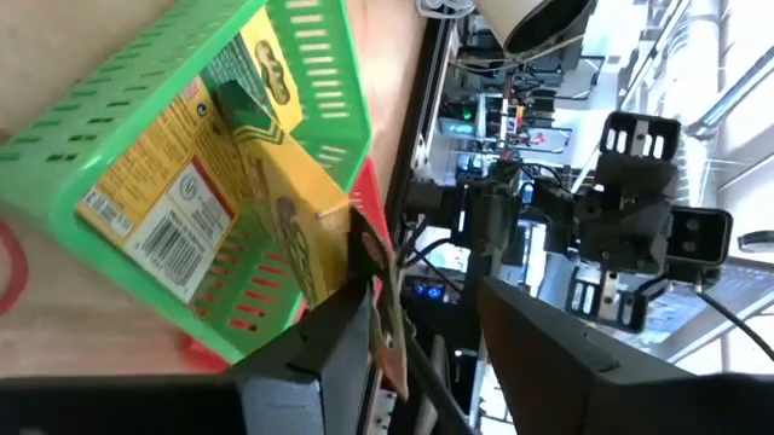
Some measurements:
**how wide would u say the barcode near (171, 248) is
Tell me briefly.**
roughly 0.7 in

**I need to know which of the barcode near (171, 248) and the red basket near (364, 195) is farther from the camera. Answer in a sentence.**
I'd go with the red basket.

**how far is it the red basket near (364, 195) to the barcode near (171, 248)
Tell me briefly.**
Roughly 5.6 in.

